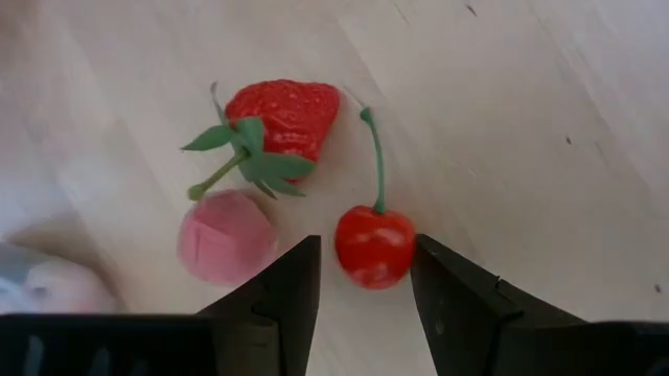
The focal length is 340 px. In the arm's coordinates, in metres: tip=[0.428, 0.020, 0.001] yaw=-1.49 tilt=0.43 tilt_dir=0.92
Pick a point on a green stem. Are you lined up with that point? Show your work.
Green stem: at (237, 160)
Going straight down, the gripper lands at: (368, 250)
Error right in the picture ≈ -0.032 m
Error up in the picture ≈ 0.029 m
Picture right, in the arm's axes = (cos(yaw), sin(yaw)) = (cos(-1.49), sin(-1.49)) = (0.081, -0.997)
Picture up, in the arm's axes = (-sin(yaw), cos(yaw)) = (0.997, 0.081)
Move = error right × picture right + error up × picture up = -0.032 × (0.081, -0.997) + 0.029 × (0.997, 0.081) = (0.026, 0.034) m
Target = tip + move = (0.428, 0.020) + (0.026, 0.034) = (0.454, 0.054) m
Length of the move = √(0.026² + 0.034²) = 0.043 m
Lined up (within 0.02 m)? 0.043 ≥ 0.02, so no
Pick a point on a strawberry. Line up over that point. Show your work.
Strawberry: at (277, 116)
Going straight down, the gripper lands at: (368, 250)
Error right in the picture ≈ -0.019 m
Error up in the picture ≈ 0.041 m
Picture right, in the arm's axes = (cos(yaw), sin(yaw)) = (cos(-1.49), sin(-1.49)) = (0.081, -0.997)
Picture up, in the arm's axes = (-sin(yaw), cos(yaw)) = (0.997, 0.081)
Move = error right × picture right + error up × picture up = -0.019 × (0.081, -0.997) + 0.041 × (0.997, 0.081) = (0.039, 0.022) m
Target = tip + move = (0.428, 0.020) + (0.039, 0.022) = (0.467, 0.042) m
Length of the move = √(0.039² + 0.022²) = 0.045 m
Already lined up (within 0.02 m)? 0.045 ≥ 0.02, so no
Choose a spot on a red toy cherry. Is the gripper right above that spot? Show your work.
Red toy cherry: at (374, 235)
Going straight down, the gripper lands at: (368, 250)
Error right in the picture ≈ 0.005 m
Error up in the picture ≈ 0.008 m
Picture right, in the arm's axes = (cos(yaw), sin(yaw)) = (cos(-1.49), sin(-1.49)) = (0.081, -0.997)
Picture up, in the arm's axes = (-sin(yaw), cos(yaw)) = (0.997, 0.081)
Move = error right × picture right + error up × picture up = 0.005 × (0.081, -0.997) + 0.008 × (0.997, 0.081) = (0.008, -0.004) m
Target = tip + move = (0.428, 0.020) + (0.008, -0.004) = (0.436, 0.016) m
Length of the move = √(0.008² + (-0.004)²) = 0.009 m
Lined up (within 0.02 m)? 0.009 < 0.02, so yes
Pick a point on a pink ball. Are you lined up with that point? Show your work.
Pink ball: at (228, 238)
Going straight down, the gripper lands at: (368, 250)
Error right in the picture ≈ -0.038 m
Error up in the picture ≈ 0.006 m
Picture right, in the arm's axes = (cos(yaw), sin(yaw)) = (cos(-1.49), sin(-1.49)) = (0.081, -0.997)
Picture up, in the arm's axes = (-sin(yaw), cos(yaw)) = (0.997, 0.081)
Move = error right × picture right + error up × picture up = -0.038 × (0.081, -0.997) + 0.006 × (0.997, 0.081) = (0.003, 0.038) m
Target = tip + move = (0.428, 0.020) + (0.003, 0.038) = (0.431, 0.058) m
Length of the move = √(0.003² + 0.038²) = 0.038 m
Lined up (within 0.02 m)? 0.038 ≥ 0.02, so no
